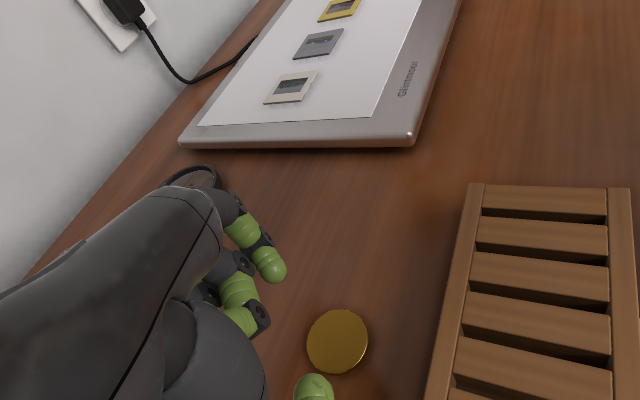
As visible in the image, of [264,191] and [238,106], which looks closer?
[264,191]

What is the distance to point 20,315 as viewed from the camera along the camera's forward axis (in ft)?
0.224

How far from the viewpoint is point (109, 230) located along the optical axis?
10.3 cm

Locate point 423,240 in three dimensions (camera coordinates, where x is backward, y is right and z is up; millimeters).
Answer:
(-254, 69, -27)

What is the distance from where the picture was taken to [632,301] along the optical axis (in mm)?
165

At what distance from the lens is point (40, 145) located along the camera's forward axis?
43.6cm

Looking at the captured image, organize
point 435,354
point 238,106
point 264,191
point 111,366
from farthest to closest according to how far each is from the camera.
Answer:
1. point 238,106
2. point 264,191
3. point 435,354
4. point 111,366

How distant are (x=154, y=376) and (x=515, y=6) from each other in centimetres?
44.8

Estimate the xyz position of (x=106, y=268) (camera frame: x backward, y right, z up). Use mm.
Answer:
(-86, -48, -16)

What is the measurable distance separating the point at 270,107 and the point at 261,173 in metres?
0.077

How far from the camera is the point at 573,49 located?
1.028ft

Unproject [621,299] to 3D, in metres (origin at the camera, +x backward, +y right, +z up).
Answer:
(-0.167, 0.133, -0.044)

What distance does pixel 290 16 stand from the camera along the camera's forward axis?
537mm

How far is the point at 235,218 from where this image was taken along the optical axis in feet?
0.586

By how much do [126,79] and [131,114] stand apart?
47 mm

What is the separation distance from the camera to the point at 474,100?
1.050 feet

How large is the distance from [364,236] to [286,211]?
0.079 metres

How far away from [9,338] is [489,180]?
26.6 cm

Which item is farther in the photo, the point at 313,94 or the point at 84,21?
the point at 84,21

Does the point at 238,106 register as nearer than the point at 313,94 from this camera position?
No

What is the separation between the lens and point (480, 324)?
7.20 inches

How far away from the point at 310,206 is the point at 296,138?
0.241 ft

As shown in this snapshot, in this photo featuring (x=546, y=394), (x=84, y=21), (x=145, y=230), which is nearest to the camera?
(x=145, y=230)
